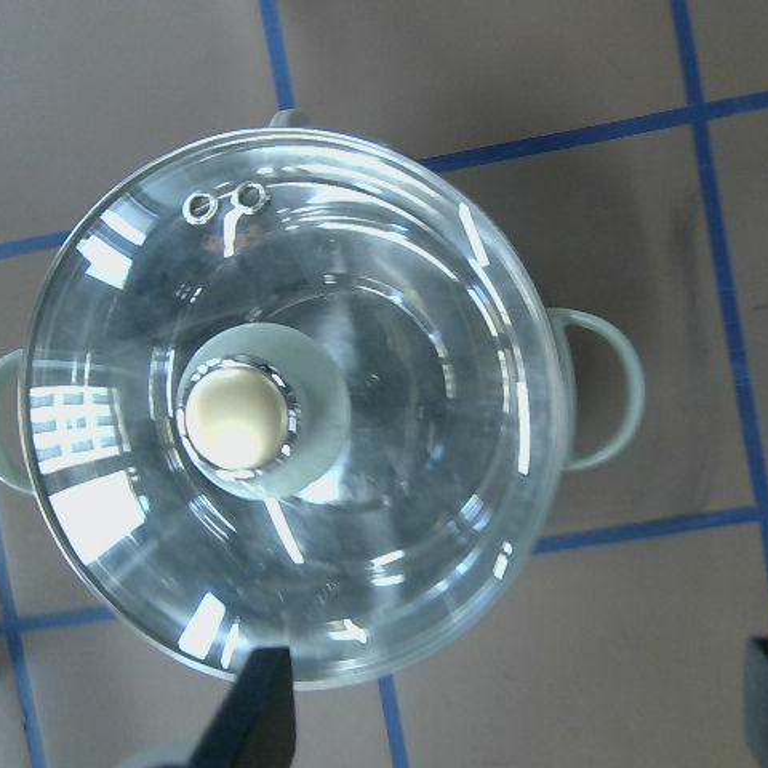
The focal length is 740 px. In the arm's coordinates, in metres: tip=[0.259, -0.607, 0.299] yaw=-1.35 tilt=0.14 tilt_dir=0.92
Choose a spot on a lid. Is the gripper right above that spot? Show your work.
Lid: pixel (296, 423)
Spot straight below the gripper: (521, 523)
Gap right in the picture ≈ -0.081 m
Gap up in the picture ≈ 0.047 m
Picture right, in the arm's axes = (cos(yaw), sin(yaw)) = (cos(-1.35), sin(-1.35)) = (0.219, -0.976)
Picture up, in the arm's axes = (-sin(yaw), cos(yaw)) = (0.976, 0.219)
Move = gap right · picture right + gap up · picture up = -0.081 · (0.219, -0.976) + 0.047 · (0.976, 0.219) = (0.028, 0.089) m
New position = tip + move = (0.259, -0.607) + (0.028, 0.089) = (0.287, -0.518) m
Distance to move = √(0.028² + 0.089²) = 0.093 m
Lined up (within 0.02 m)? 0.093 ≥ 0.02, so no
